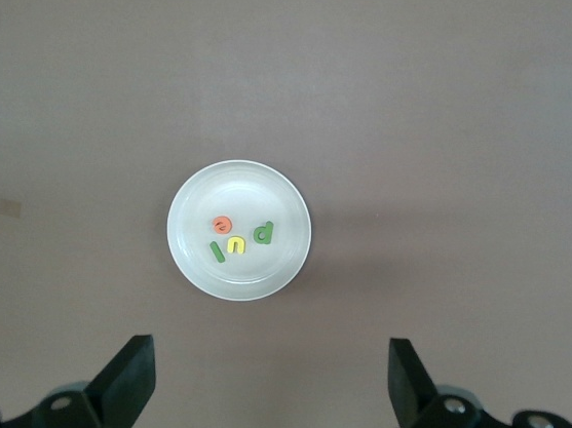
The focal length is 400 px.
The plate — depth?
56 cm or so.
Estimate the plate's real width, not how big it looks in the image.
Around 20 cm, I'd say.
